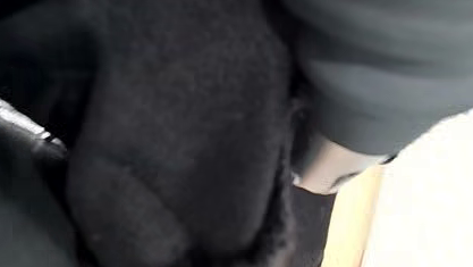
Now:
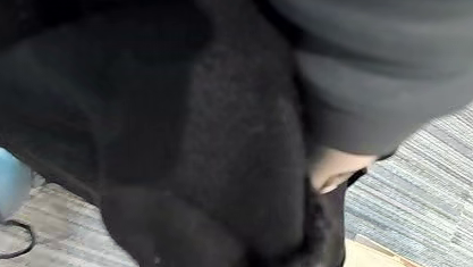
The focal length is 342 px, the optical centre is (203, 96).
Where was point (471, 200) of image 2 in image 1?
hidden
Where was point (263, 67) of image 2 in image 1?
moved
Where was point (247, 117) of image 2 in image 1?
moved
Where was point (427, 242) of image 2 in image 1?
hidden
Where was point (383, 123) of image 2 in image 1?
on the gripper
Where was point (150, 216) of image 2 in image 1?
on the gripper
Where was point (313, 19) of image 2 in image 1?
on the gripper
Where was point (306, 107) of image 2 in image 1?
on the gripper
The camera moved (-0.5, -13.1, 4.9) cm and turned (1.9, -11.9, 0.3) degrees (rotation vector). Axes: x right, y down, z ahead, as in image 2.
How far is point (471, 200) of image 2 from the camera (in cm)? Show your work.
Match in image 1: hidden, so can't triangulate
Depth ≈ 90.5 cm
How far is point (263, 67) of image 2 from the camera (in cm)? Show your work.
Match in image 1: it moved, so can't triangulate
Depth ≈ 6.9 cm
